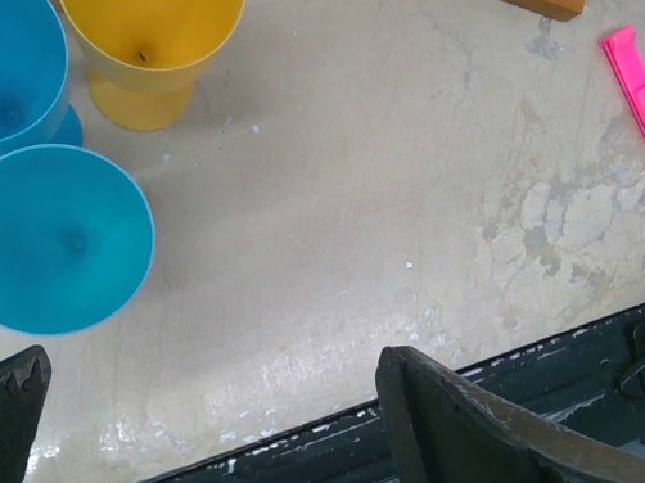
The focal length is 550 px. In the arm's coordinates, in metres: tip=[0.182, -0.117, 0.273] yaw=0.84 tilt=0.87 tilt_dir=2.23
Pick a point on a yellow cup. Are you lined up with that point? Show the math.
Yellow cup: pixel (152, 1)
Spot straight below the gripper: (163, 303)
Gap right in the picture ≈ -0.014 m
Gap up in the picture ≈ 0.179 m
Picture right, in the arm's axes = (cos(yaw), sin(yaw)) = (cos(0.84), sin(0.84)) = (0.667, 0.745)
Picture up, in the arm's axes = (-sin(yaw), cos(yaw)) = (-0.745, 0.667)
Move = gap right × picture right + gap up × picture up = -0.014 × (0.667, 0.745) + 0.179 × (-0.745, 0.667) = (-0.143, 0.109) m
New position = tip + move = (0.182, -0.117) + (-0.143, 0.109) = (0.039, -0.008) m
Distance to move = √((-0.143)² + 0.109²) = 0.180 m
Lined up (within 0.02 m)? 0.180 ≥ 0.02, so no
